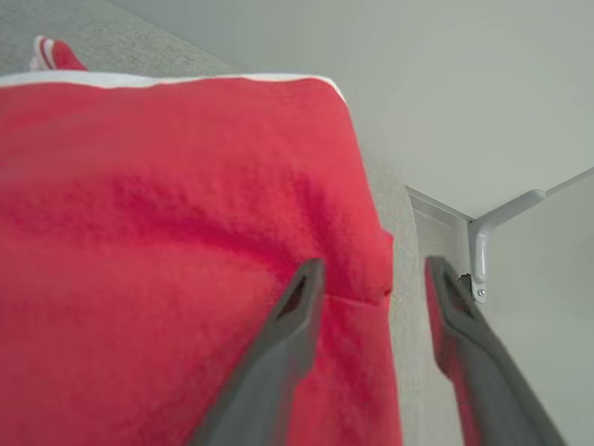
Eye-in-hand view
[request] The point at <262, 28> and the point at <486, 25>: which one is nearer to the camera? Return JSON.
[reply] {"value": "point at <486, 25>"}
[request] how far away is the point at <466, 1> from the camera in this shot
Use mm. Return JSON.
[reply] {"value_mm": 431}
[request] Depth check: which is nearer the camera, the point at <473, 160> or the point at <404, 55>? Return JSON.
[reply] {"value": "point at <404, 55>"}
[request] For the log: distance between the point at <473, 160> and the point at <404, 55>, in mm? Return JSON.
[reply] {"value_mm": 254}
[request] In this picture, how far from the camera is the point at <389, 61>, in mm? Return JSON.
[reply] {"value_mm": 523}
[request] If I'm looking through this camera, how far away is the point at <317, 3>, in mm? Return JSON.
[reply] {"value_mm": 479}
